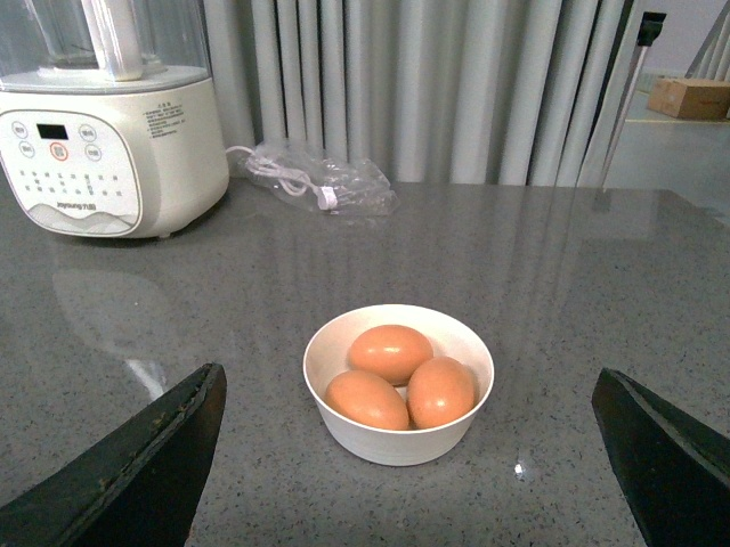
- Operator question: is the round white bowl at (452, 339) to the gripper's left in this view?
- Nope
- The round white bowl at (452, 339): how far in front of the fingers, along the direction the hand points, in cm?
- 17.7 cm
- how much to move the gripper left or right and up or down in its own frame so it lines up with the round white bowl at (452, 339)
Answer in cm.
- Right 5.1 cm; down 12.4 cm
